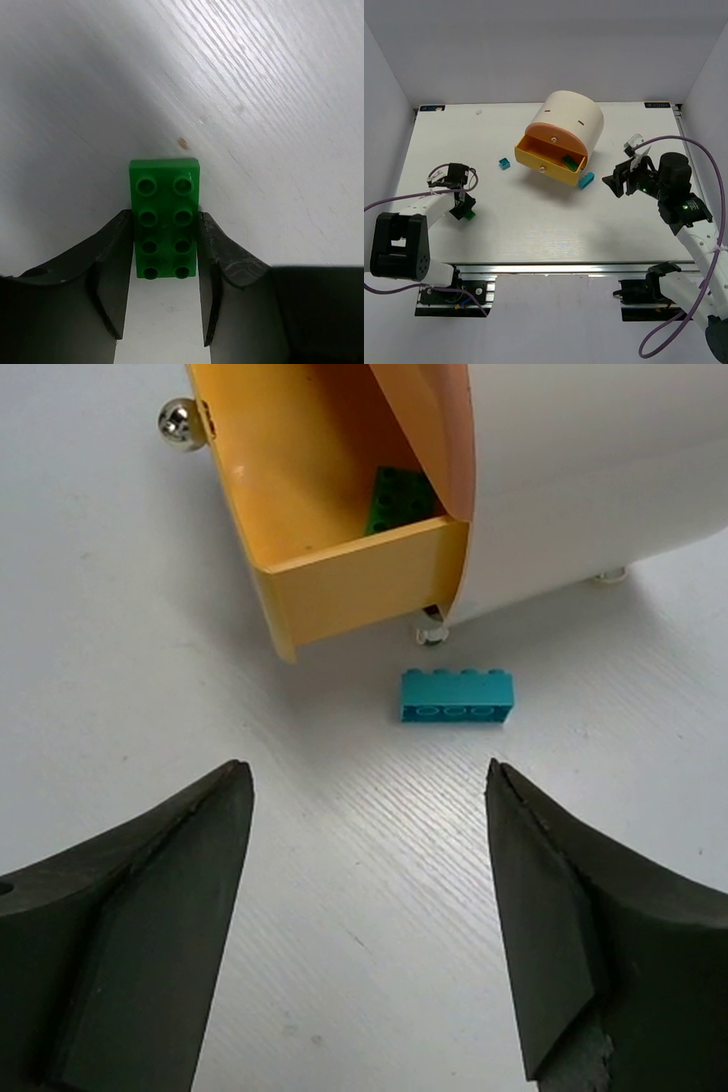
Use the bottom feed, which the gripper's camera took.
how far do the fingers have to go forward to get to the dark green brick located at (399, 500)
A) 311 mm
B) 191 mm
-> B)
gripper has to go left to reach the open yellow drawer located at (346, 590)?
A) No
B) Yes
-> B)
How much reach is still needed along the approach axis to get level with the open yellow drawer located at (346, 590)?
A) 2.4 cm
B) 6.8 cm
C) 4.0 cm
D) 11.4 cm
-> D)
